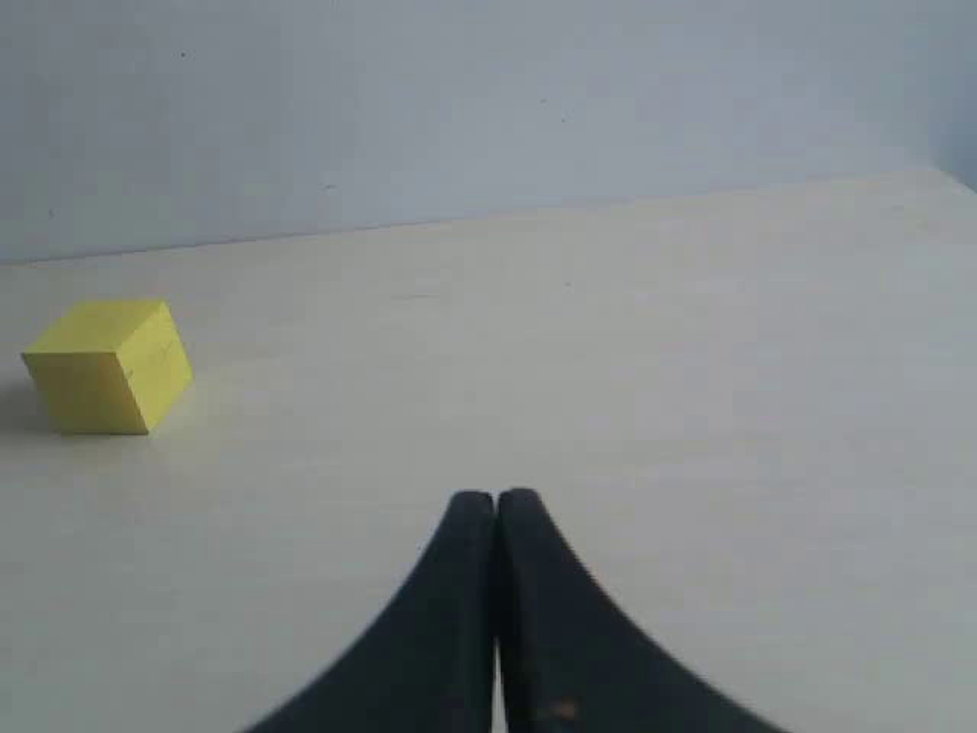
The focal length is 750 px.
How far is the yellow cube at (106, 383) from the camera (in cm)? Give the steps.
True span: about 8.1 cm
Endpoints: (106, 301), (106, 434)
Span in the image = 434 - 301 = 133 px
Depth = focal length * true span / span in the image = 750 * 8.1 / 133 = 45.7 cm
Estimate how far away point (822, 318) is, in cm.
50.0
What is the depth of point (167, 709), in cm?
30.4
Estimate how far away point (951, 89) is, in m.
0.65
